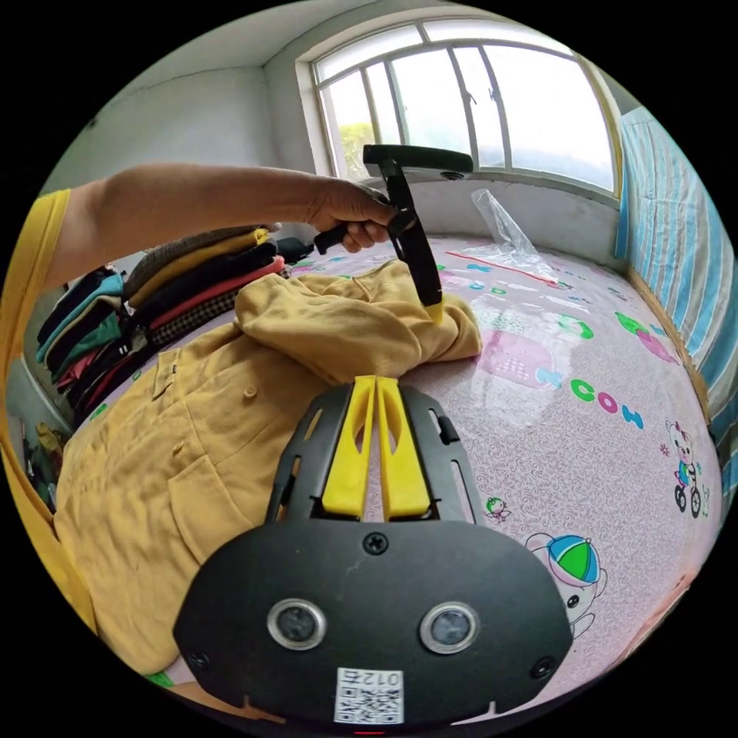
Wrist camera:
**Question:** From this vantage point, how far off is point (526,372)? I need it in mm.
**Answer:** 329

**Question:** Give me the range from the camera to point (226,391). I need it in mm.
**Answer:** 355

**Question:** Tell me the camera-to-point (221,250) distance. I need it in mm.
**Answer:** 653

